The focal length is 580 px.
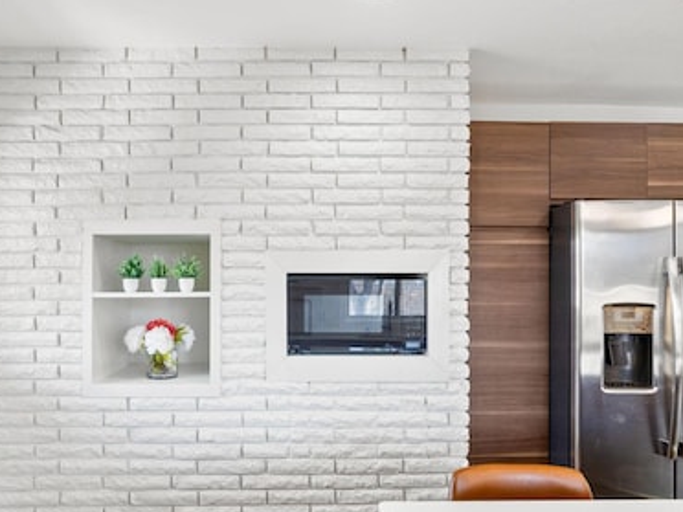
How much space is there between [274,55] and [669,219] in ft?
6.33

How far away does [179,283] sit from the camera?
2530 mm

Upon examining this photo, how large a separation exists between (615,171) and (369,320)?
1.54m

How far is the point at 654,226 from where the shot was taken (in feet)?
9.20

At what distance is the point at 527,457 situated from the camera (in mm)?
2958

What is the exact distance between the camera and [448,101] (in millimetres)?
2581

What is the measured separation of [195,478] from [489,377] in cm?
152

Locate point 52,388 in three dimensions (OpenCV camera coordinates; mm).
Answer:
(-1244, 568, 2337)

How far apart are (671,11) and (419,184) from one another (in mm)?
1090

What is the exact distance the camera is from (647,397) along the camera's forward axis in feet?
9.02

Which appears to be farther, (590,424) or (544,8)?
(590,424)

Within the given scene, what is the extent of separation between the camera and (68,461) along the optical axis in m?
2.33

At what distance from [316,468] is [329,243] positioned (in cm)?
97

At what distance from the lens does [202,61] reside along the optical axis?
2474mm

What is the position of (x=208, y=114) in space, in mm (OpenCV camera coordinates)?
(-579, -606, 2462)

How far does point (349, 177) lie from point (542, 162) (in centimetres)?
112

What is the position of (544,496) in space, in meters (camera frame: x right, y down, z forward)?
(0.56, 0.68, 1.67)

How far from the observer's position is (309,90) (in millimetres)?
2516

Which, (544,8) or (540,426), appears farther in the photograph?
(540,426)

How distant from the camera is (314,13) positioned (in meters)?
2.22
